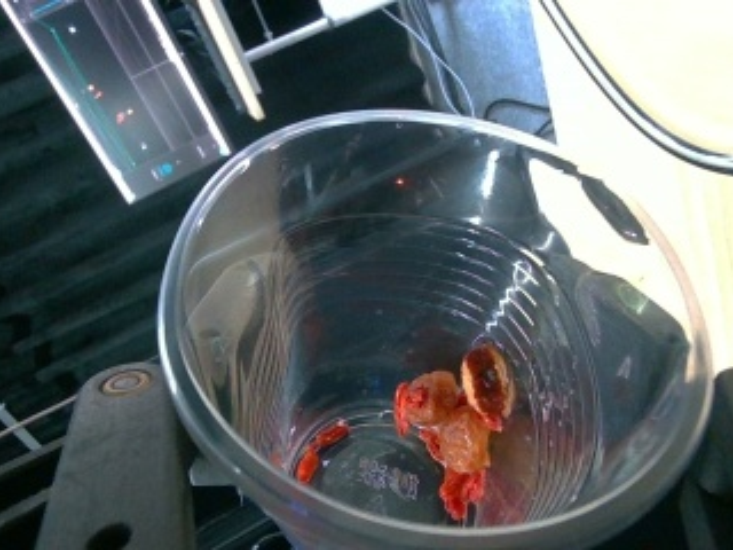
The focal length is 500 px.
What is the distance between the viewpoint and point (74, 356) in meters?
1.967

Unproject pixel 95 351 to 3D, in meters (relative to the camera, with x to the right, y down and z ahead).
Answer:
(-1.090, 0.308, 1.984)

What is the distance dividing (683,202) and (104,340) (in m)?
2.111

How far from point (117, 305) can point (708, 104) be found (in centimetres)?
210.9

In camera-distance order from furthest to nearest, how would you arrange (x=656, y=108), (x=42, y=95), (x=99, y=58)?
1. (x=42, y=95)
2. (x=99, y=58)
3. (x=656, y=108)

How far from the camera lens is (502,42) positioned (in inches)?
58.24

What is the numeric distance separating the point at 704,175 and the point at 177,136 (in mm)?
1569

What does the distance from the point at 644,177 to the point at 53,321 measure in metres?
2.097

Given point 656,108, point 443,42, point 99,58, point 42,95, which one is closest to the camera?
point 656,108

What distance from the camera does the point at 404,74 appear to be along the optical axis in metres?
1.973

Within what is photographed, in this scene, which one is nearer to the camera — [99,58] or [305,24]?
[99,58]

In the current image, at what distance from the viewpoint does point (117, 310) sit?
1.936 meters

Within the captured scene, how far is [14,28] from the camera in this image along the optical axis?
1.466m

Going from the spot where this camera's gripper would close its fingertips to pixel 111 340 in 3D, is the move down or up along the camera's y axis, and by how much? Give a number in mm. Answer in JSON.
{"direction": "down", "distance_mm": 255}

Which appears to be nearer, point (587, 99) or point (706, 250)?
point (706, 250)

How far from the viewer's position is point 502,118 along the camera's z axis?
5.646ft

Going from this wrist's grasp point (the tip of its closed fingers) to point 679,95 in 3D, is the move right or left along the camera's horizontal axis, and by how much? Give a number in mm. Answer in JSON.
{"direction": "right", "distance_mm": 57}

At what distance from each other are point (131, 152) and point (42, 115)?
0.329 m

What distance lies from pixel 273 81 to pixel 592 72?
181.4 cm

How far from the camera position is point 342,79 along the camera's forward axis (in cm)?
188.3

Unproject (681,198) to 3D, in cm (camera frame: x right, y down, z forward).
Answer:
(18.3, -4.5, 28.6)

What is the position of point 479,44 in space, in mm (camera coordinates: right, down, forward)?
(373, -757, 1622)

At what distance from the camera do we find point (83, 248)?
1.797 m

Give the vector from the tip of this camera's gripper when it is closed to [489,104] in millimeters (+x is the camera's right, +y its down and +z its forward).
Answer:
(424, -612, 1640)

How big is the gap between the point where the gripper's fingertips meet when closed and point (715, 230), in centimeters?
24.6

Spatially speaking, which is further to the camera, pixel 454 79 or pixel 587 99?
pixel 454 79

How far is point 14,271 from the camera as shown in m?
1.762
